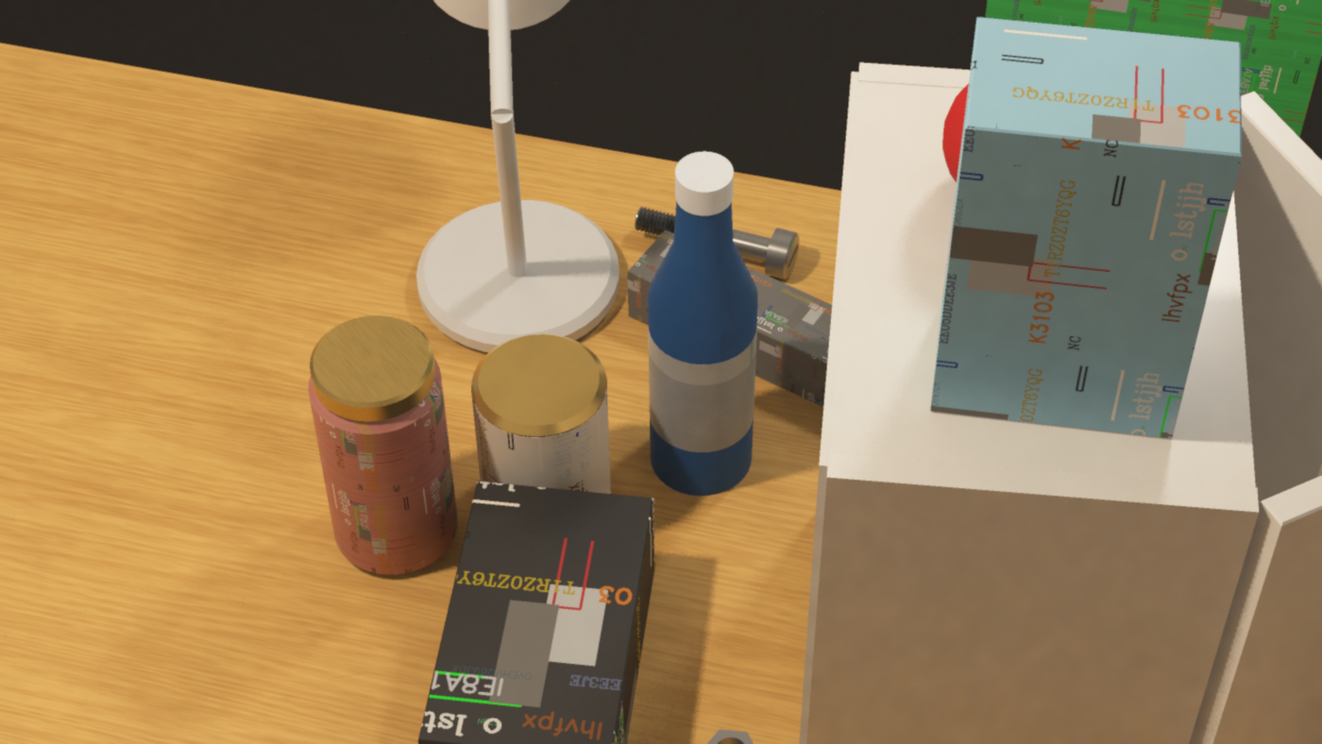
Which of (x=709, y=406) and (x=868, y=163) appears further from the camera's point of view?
(x=709, y=406)

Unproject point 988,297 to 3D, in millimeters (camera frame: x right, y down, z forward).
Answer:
(127, -29, 912)

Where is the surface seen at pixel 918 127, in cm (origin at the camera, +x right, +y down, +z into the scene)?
(11.8, -11.2, 108.1)

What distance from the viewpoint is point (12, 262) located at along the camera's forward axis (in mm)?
1491

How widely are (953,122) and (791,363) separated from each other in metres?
0.394

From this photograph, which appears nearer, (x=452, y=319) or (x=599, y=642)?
(x=599, y=642)

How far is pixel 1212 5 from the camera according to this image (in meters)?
1.274

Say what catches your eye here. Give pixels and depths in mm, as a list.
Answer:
- bottle (702, 339): 1262 mm
- bolt (748, 244): 1468 mm

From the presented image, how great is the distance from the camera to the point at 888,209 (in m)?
1.046

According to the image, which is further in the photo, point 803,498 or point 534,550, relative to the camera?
point 803,498

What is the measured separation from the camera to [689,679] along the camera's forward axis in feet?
4.199

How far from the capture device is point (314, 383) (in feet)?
4.026

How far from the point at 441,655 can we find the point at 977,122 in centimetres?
48.7

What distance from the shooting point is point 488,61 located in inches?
108.85

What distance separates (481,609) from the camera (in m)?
1.229

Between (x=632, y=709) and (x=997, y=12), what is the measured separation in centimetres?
43.6

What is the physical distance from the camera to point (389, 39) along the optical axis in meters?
2.793

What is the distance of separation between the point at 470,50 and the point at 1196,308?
196.1cm
